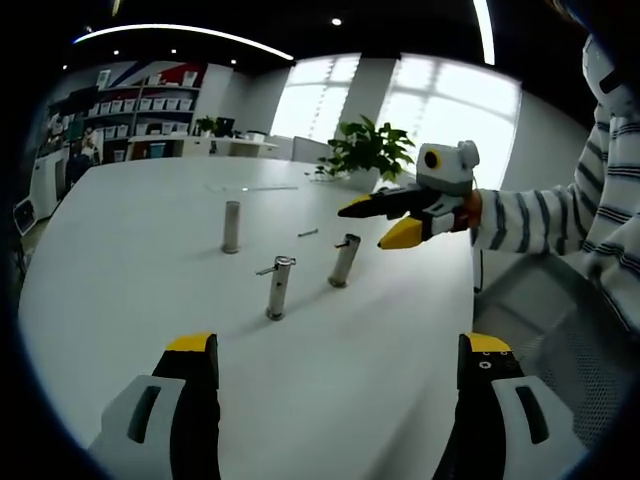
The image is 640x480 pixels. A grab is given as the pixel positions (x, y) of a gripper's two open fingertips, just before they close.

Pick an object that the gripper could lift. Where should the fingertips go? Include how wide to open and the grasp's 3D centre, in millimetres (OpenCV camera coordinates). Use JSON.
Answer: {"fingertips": [[253, 280], [302, 298]], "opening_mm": 46, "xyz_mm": [-49, 38, 175]}

